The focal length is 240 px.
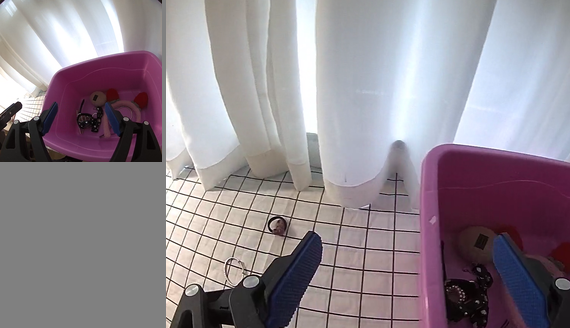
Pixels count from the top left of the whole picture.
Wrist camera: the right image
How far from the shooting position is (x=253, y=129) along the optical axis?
15.25 inches

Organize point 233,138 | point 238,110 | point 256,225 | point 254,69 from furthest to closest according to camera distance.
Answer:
point 233,138, point 256,225, point 238,110, point 254,69

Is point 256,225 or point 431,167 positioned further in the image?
point 256,225

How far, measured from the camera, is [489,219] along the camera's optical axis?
34.9 centimetres

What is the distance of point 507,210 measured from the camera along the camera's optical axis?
33.1cm

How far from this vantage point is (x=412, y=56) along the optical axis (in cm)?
31.4

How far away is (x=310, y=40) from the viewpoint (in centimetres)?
29.2

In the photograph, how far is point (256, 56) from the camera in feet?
1.00

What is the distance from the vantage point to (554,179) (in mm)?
278

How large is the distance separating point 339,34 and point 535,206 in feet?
1.27

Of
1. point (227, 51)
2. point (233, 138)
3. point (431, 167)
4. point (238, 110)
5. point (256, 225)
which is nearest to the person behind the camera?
point (431, 167)

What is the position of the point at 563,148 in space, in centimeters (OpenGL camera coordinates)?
(31.3, 2.8, -28.2)

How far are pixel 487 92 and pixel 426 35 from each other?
0.12 meters

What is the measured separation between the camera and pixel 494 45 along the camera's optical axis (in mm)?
248

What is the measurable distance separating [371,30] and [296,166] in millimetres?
272

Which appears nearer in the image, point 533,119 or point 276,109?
point 533,119

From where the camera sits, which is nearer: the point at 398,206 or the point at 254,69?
the point at 254,69

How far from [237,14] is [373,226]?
0.41 metres

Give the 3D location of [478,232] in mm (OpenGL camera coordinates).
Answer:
(178, -115, -344)

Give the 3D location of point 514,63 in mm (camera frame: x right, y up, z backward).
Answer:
(195, 142, -256)

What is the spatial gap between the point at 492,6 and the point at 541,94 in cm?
16.6

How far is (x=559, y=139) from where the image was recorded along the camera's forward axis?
10.43 inches

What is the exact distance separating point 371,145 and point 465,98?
15.0 centimetres
